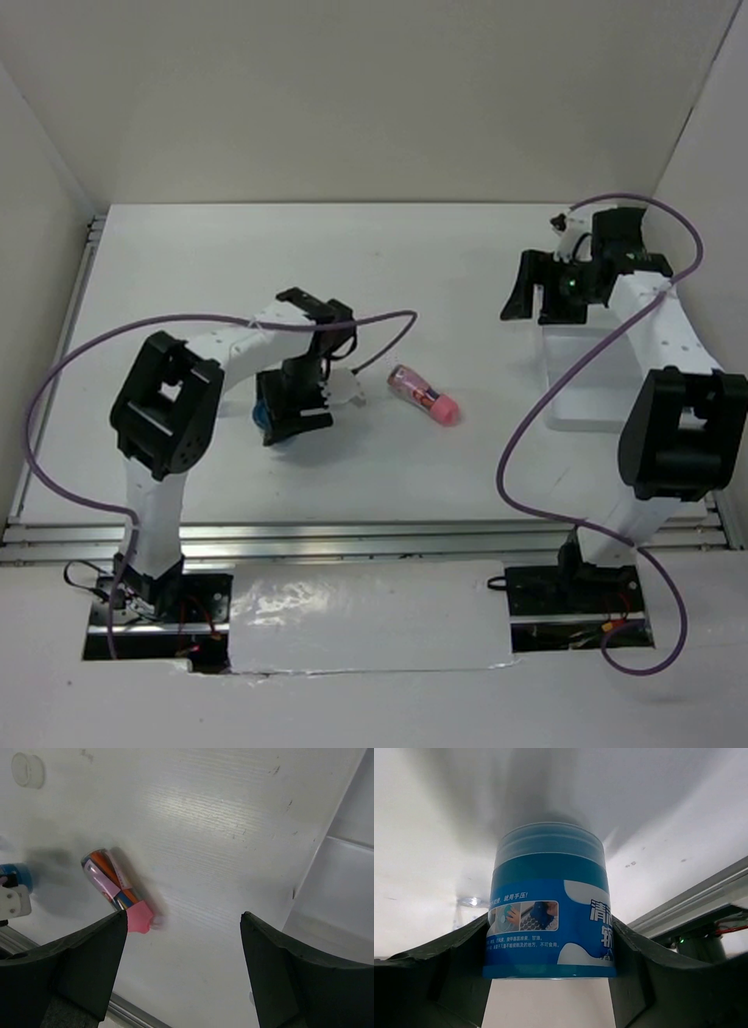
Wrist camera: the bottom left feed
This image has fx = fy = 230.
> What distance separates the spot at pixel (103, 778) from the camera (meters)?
0.318
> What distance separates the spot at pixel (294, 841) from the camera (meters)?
0.235
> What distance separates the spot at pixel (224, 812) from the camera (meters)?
0.258
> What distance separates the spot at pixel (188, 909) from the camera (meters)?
0.309
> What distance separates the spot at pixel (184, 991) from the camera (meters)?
0.347
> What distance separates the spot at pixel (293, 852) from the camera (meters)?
0.238
